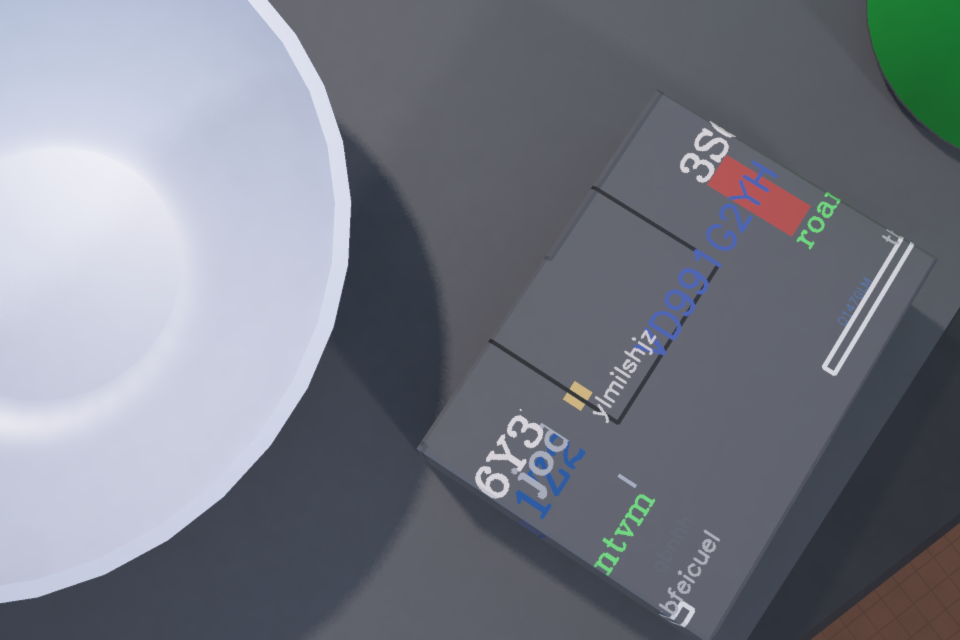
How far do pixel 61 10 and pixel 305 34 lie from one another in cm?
5.3

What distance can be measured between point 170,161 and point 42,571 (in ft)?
0.31

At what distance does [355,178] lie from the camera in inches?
9.70

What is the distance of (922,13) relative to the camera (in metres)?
0.22

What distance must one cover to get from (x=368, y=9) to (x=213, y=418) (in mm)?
103

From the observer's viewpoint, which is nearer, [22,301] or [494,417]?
[494,417]

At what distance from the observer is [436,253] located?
0.796ft

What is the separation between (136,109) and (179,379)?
0.06m

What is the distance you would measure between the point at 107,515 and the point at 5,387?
0.144 feet

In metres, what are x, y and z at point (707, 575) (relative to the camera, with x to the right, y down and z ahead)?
(0.042, 0.047, 0.202)

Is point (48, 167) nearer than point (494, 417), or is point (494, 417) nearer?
point (494, 417)

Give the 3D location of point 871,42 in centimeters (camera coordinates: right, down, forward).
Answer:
(8.9, -6.3, 24.9)

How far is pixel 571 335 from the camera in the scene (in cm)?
21.2

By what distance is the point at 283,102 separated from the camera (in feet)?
0.72

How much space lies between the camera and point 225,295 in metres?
0.23

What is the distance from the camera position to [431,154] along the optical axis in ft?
0.81

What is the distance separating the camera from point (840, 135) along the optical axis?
249mm

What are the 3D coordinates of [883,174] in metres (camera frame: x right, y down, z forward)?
(0.091, -0.033, 0.247)

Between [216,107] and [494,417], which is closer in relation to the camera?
[494,417]

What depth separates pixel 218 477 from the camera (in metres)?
0.19
